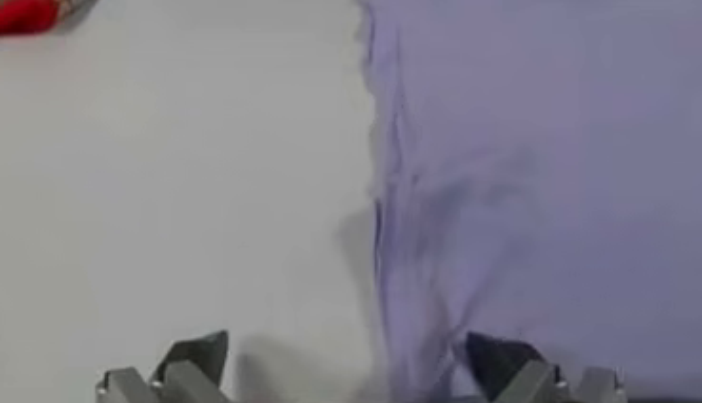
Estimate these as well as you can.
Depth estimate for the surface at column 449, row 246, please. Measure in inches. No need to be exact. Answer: around 11 inches
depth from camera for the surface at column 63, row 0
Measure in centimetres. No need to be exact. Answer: around 51 centimetres
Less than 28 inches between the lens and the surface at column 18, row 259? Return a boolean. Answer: true
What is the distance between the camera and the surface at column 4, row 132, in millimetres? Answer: around 384 millimetres
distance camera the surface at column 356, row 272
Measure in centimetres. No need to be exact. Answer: around 29 centimetres
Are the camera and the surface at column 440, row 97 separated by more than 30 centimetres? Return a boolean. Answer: true
